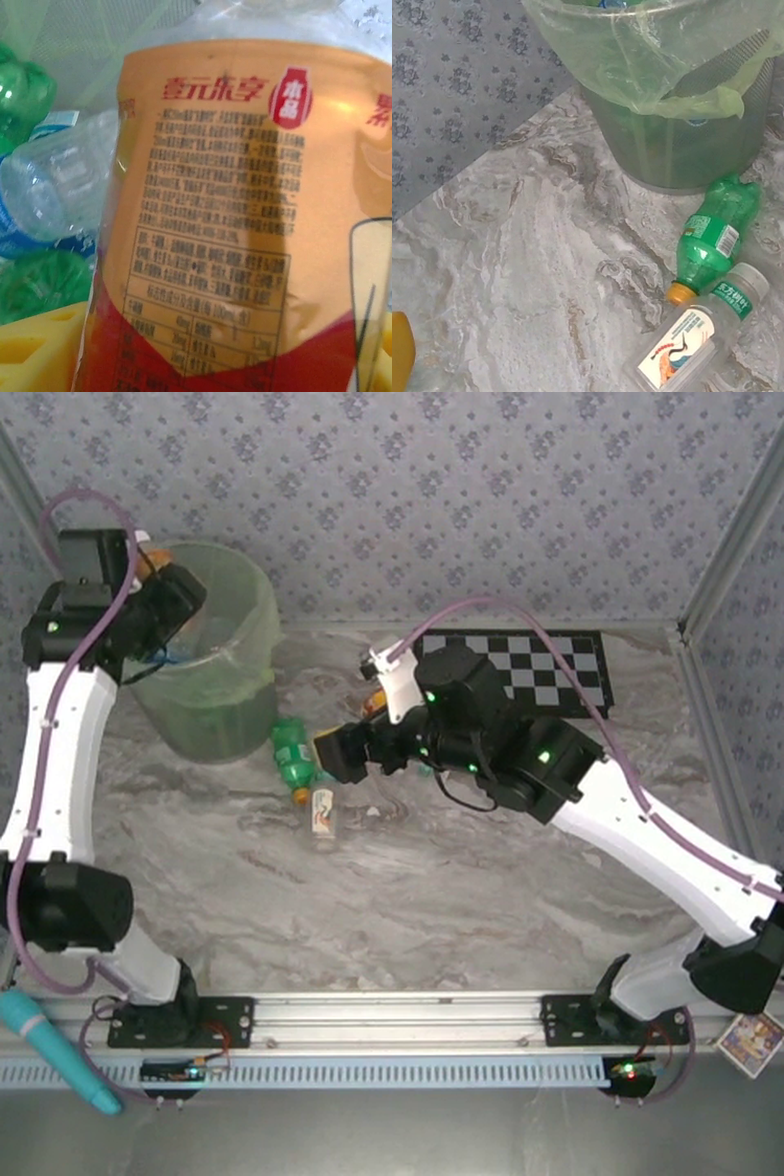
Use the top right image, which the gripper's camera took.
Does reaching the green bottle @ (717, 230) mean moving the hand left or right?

right

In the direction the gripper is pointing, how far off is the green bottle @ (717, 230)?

roughly 28.8 cm

